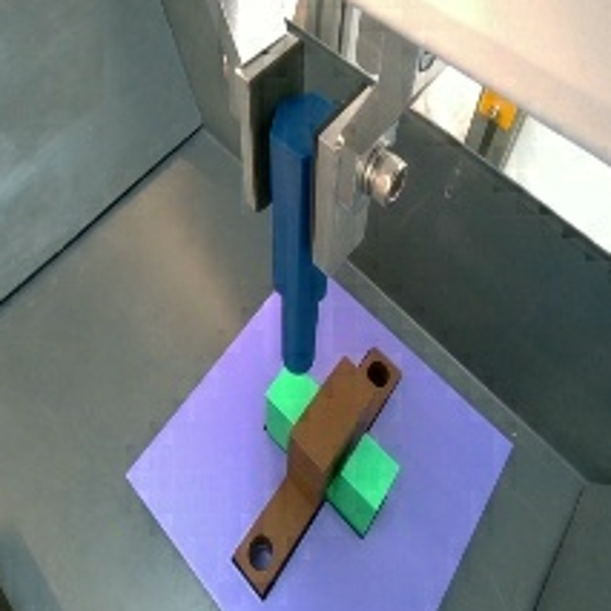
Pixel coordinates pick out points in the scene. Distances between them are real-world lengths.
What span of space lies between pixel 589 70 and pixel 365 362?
345 millimetres

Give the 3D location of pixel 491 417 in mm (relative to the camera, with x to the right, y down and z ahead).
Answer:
(185, 84, 455)

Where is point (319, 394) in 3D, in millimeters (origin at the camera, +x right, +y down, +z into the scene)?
(10, 46, 309)

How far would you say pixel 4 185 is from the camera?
1.528 ft

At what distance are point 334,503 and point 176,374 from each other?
19.4 cm

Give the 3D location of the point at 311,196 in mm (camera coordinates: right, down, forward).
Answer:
(2, -24, 132)

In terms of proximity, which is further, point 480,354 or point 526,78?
point 480,354

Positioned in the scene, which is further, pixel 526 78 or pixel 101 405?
pixel 101 405

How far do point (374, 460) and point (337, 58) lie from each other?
28.5cm

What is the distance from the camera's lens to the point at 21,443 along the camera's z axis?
0.411 metres

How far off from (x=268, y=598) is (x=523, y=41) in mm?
328

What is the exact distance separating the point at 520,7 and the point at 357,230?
7.8 cm

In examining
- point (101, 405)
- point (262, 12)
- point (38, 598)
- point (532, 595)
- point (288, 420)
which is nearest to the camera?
point (262, 12)

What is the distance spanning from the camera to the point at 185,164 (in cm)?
57.2

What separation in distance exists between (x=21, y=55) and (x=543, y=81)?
0.566m

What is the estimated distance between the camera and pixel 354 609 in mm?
327

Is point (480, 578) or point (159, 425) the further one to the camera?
point (159, 425)

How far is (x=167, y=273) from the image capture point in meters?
0.502

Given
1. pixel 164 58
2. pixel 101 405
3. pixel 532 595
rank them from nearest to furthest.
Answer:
1. pixel 532 595
2. pixel 101 405
3. pixel 164 58

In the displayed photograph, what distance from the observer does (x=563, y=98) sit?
64 millimetres

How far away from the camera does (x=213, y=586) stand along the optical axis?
0.326m

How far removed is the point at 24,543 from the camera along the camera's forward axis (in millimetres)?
375

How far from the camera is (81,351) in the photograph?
0.454 metres
